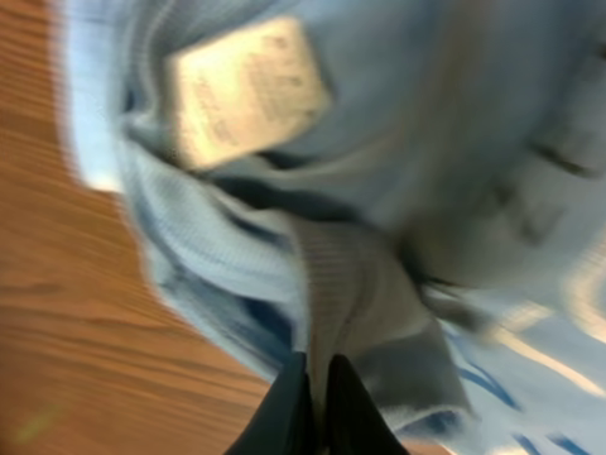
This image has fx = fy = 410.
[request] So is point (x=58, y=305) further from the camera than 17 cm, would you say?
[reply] yes
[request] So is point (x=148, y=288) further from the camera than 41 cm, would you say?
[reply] no
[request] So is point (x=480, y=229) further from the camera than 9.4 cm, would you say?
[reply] yes
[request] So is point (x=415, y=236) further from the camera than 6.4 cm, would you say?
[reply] yes
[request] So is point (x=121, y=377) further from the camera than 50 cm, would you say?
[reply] no
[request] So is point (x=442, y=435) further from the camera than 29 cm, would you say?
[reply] no
